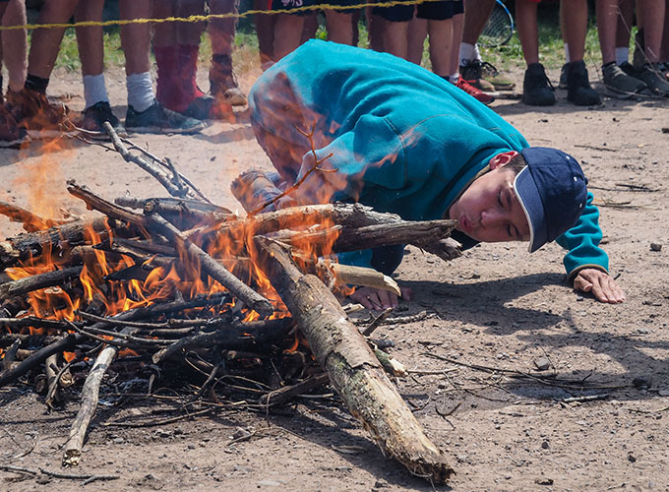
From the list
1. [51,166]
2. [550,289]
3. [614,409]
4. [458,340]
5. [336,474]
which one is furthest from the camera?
[51,166]

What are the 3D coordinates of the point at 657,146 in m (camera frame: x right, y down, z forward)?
(2.34, -0.72, 11.52)

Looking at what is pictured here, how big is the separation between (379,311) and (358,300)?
0.16 metres

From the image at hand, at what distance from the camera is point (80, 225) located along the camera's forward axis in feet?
19.0

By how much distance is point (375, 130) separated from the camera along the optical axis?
6473 millimetres

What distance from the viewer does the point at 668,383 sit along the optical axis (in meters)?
5.32

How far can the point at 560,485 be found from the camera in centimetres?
409

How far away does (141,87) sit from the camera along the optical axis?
11.7 meters

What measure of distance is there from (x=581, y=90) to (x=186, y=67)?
12.0 ft

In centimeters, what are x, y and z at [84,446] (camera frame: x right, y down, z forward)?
(-69, 55, 436)

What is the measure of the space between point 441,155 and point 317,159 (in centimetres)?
50

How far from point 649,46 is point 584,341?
32.1ft

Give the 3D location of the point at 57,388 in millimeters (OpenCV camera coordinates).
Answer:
(-835, 429, 4797)

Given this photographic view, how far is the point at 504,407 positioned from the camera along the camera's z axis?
5.01 m

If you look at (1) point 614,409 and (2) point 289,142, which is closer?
(1) point 614,409

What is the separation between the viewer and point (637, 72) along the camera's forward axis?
52.3 ft

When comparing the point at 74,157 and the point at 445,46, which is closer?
the point at 74,157

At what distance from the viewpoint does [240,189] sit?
816cm

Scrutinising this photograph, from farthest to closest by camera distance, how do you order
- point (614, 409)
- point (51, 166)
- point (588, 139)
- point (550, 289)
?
1. point (588, 139)
2. point (51, 166)
3. point (550, 289)
4. point (614, 409)

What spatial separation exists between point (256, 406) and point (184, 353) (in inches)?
16.2

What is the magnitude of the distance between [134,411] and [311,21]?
8.76 m

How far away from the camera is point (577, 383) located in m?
5.33

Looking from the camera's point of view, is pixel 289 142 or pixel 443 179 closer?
pixel 443 179
